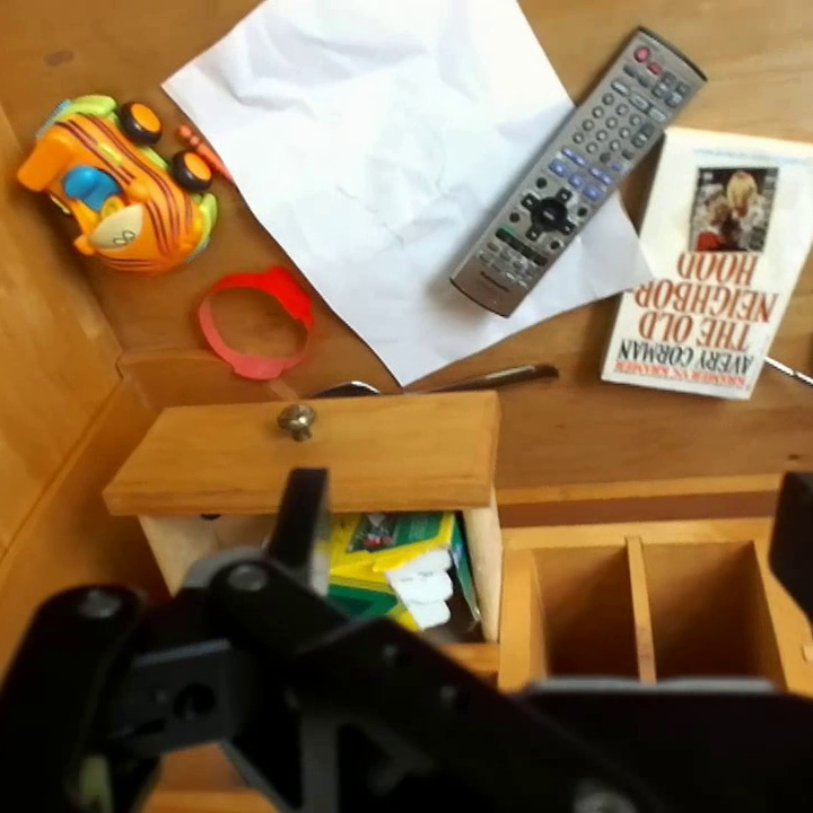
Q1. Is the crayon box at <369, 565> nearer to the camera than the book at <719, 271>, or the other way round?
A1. The crayon box

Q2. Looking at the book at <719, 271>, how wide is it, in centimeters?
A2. 10.4 centimeters

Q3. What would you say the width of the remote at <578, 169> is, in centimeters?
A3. 5.3 centimeters

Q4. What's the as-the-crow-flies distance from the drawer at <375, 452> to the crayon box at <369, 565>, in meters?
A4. 0.059 meters

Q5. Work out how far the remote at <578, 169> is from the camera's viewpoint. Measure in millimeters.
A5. 510 millimeters

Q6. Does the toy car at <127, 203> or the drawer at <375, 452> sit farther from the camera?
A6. The toy car

